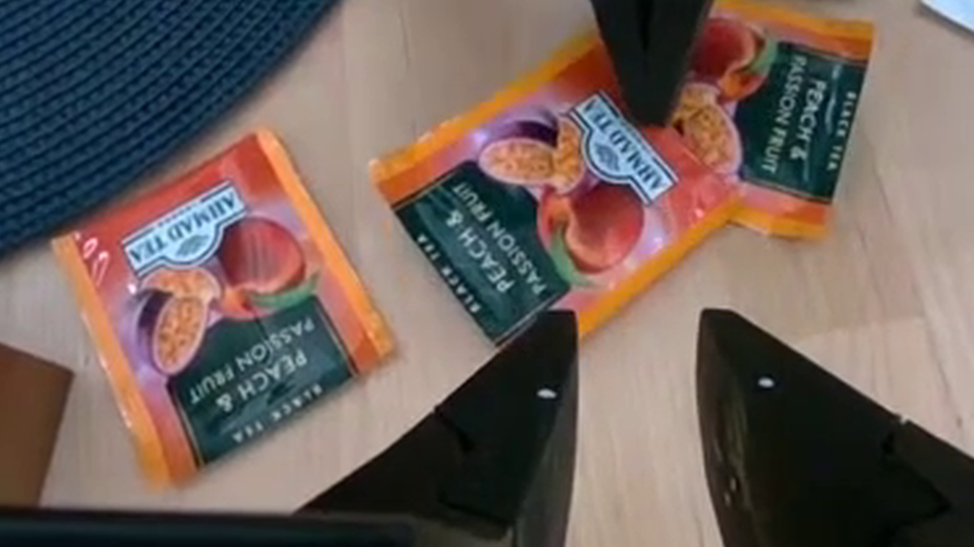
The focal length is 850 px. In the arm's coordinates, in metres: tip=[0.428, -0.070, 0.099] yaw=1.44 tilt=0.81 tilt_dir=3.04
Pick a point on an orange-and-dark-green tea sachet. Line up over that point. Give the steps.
Orange-and-dark-green tea sachet: at (236, 325)
Going straight down, the gripper lands at: (601, 472)
Gap right in the picture ≈ -0.090 m
Gap up in the picture ≈ 0.035 m
Picture right, in the arm's axes = (cos(yaw), sin(yaw)) = (cos(1.44), sin(1.44)) = (0.130, 0.991)
Picture up, in the arm's axes = (-sin(yaw), cos(yaw)) = (-0.991, 0.130)
Move = gap right · picture right + gap up · picture up = -0.090 · (0.130, 0.991) + 0.035 · (-0.991, 0.130) = (-0.046, -0.085) m
Goal = tip + move = (0.428, -0.070) + (-0.046, -0.085) = (0.382, -0.155) m
Length of the move = √((-0.046)² + (-0.085)²) = 0.097 m
Already lined up (within 0.02 m)? 0.097 ≥ 0.02, so no
